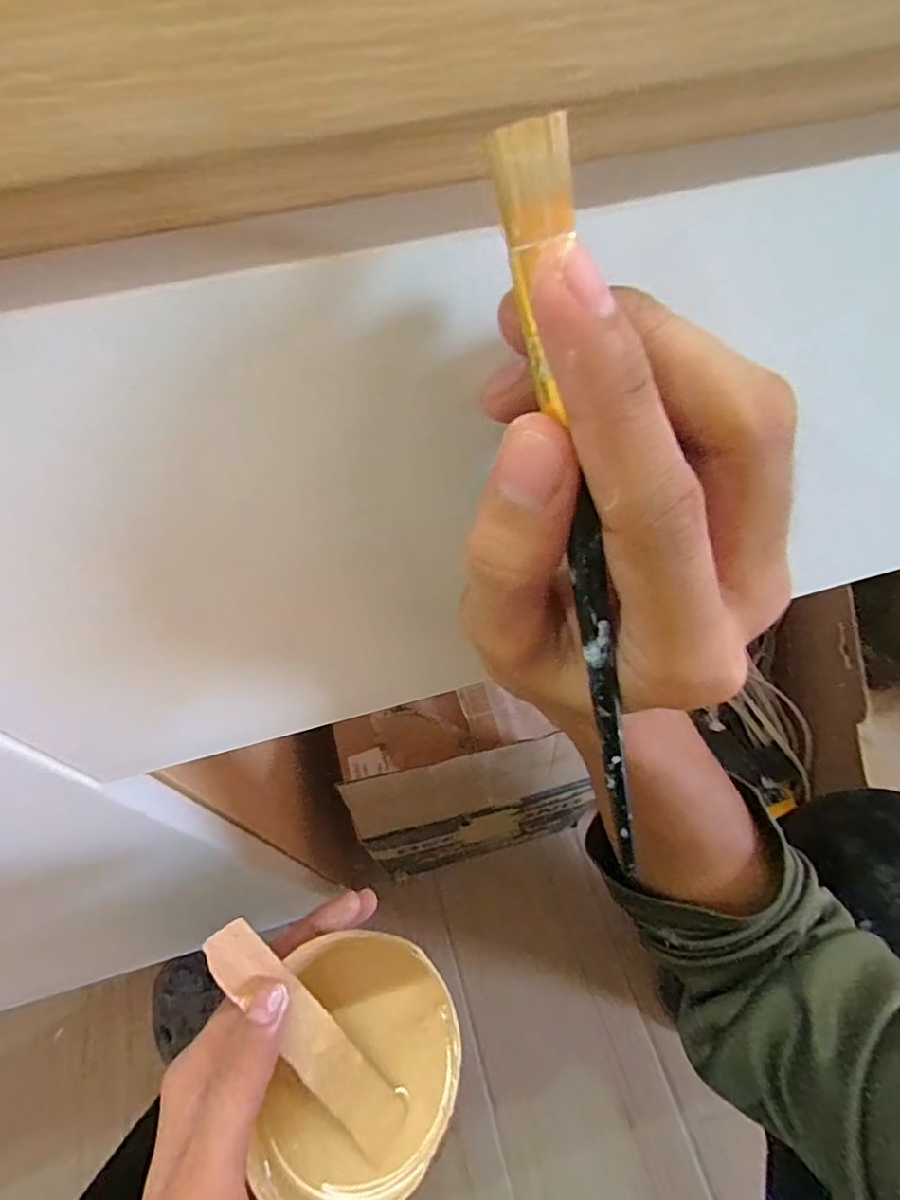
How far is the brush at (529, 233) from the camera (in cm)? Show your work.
Edges: (548, 115), (620, 864)
Physical span across the line of sight: about 15.8 cm
Span in pixels = sqrt((620 - 548)^2 + (864 - 115)^2) = 752 px
Focal length: about 570 px
Distance = focal length * physical span / span in pixels = 570 * 15.8 / 752 = 12.0 cm
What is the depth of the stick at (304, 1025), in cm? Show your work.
Edges: (213, 934), (393, 1144)
Physical span across the line of sight: about 10.7 cm
Span in pixels = sqrt((393 - 213)^2 + (1144 - 934)^2) = 277 px
Distance = focal length * physical span / span in pixels = 570 * 10.7 / 277 = 22.0 cm
